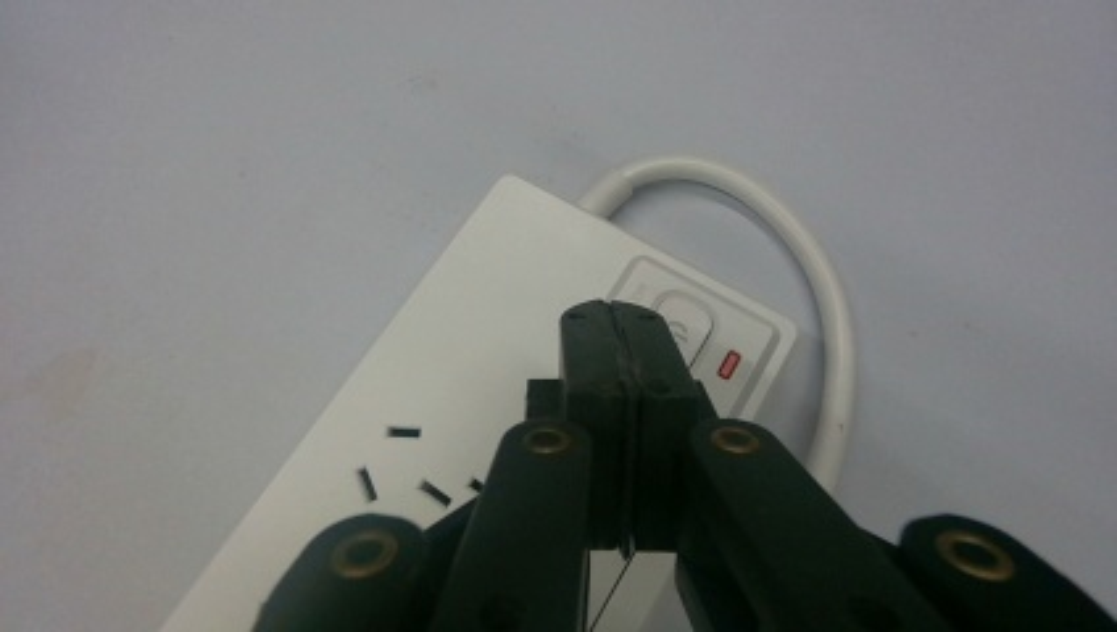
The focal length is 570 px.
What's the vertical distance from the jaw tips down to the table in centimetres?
4.5 cm.
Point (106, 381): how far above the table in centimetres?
0.0 cm.
